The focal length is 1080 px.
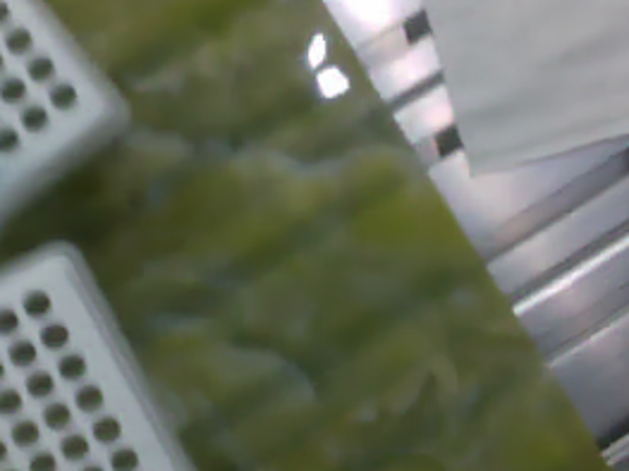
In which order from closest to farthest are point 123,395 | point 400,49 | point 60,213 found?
point 123,395 → point 60,213 → point 400,49

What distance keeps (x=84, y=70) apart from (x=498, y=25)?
15.4 cm

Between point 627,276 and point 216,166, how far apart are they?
14.8 cm

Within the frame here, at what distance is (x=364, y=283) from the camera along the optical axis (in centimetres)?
37.6

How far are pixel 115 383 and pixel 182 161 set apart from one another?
9.1 centimetres

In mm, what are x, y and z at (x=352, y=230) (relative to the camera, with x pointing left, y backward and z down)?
(-13, -375, -2)

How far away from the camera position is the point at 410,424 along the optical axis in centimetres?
37.9

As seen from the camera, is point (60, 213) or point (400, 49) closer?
point (60, 213)

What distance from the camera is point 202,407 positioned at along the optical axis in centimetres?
36.6

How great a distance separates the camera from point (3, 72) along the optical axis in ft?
0.97

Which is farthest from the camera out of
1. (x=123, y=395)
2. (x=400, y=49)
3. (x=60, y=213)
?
(x=400, y=49)

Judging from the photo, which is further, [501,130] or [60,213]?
[501,130]

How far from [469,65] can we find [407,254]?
69 mm

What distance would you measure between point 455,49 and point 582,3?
0.05 metres

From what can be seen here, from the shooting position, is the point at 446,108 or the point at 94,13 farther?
the point at 446,108

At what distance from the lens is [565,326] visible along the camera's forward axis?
1.286 feet

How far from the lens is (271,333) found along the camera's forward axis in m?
0.37

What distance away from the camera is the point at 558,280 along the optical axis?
1.284 feet

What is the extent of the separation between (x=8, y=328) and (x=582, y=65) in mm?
217

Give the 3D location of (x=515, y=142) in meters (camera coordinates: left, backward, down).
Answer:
(-0.068, -0.387, -0.032)

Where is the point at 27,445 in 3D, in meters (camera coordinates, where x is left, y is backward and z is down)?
(0.081, -0.299, 0.060)

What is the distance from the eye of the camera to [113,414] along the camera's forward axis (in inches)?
11.96

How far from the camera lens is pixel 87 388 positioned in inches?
12.02
